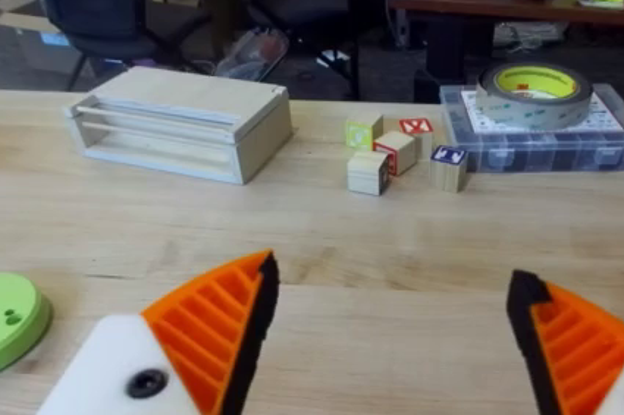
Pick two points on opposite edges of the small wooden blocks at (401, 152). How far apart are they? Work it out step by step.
True span ≈ 3.9 cm
Opposite edges: (390, 132), (410, 167)
Apparent span = sqrt((410 - 390)^2 + (167 - 132)^2) = 40 px
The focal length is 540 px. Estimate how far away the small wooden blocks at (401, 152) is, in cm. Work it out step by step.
Distance = focal length * true span / apparent span = 540 * 3.9 / 40 = 52.6 cm
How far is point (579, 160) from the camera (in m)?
0.518
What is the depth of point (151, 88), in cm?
54.6
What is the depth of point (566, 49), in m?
3.097
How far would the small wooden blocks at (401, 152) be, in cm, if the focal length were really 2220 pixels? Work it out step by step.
Distance = focal length * true span / apparent span = 2220 * 3.9 / 40 = 216.4 cm
